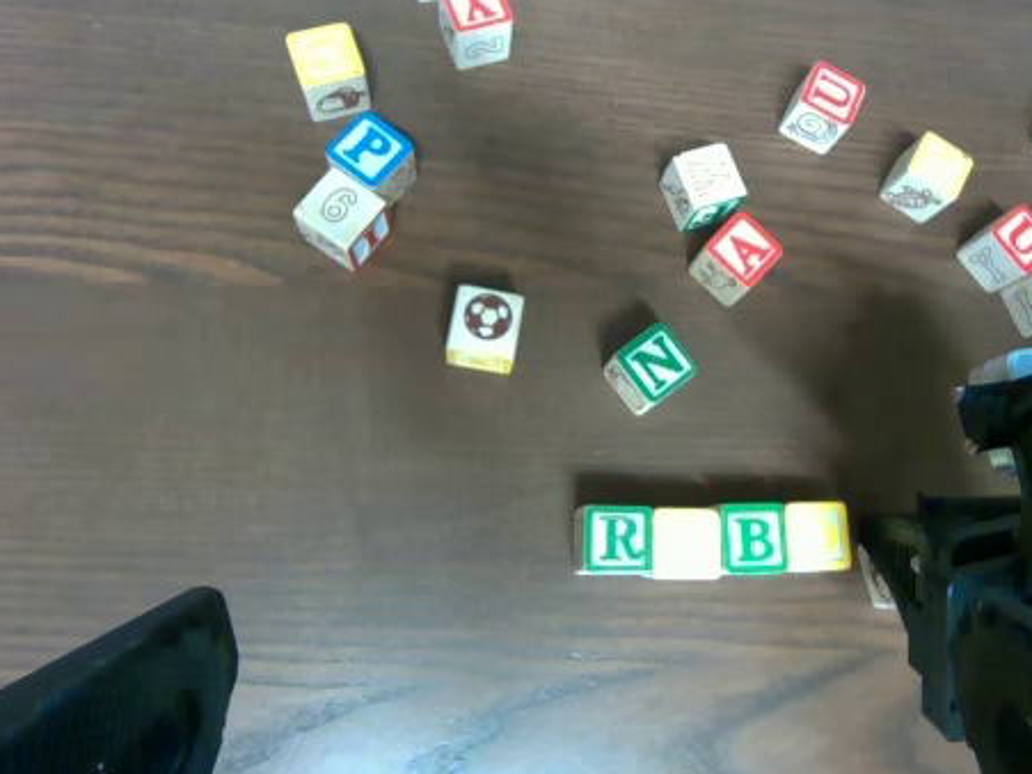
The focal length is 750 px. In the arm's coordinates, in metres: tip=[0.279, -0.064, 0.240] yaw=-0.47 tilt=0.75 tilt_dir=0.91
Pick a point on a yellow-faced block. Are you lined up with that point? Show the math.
Yellow-faced block: pixel (818, 527)
Spot straight below the gripper: (482, 593)
Error right in the picture ~ 0.145 m
Error up in the picture ~ 0.030 m
Picture right, in the arm's axes = (cos(yaw), sin(yaw)) = (cos(-0.47), sin(-0.47)) = (0.892, -0.453)
Picture up, in the arm's axes = (-sin(yaw), cos(yaw)) = (0.453, 0.892)
Move = error right * picture right + error up * picture up = 0.145 * (0.892, -0.453) + 0.030 * (0.453, 0.892) = (0.143, -0.039) m
Target = tip + move = (0.279, -0.064) + (0.143, -0.039) = (0.422, -0.103) m
Length of the move = sqrt(0.143**2 + (-0.039)**2) = 0.148 m
Lined up (within 0.02 m)? 0.148 >= 0.02, so no
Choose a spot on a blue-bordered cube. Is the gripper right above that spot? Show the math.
Blue-bordered cube: pixel (369, 152)
Spot straight below the gripper: (482, 593)
Error right in the picture ~ -0.062 m
Error up in the picture ~ 0.194 m
Picture right, in the arm's axes = (cos(yaw), sin(yaw)) = (cos(-0.47), sin(-0.47)) = (0.892, -0.453)
Picture up, in the arm's axes = (-sin(yaw), cos(yaw)) = (0.453, 0.892)
Move = error right * picture right + error up * picture up = -0.062 * (0.892, -0.453) + 0.194 * (0.453, 0.892) = (0.033, 0.201) m
Target = tip + move = (0.279, -0.064) + (0.033, 0.201) = (0.312, 0.137) m
Length of the move = sqrt(0.033**2 + 0.201**2) = 0.204 m
Lined up (within 0.02 m)? 0.204 >= 0.02, so no
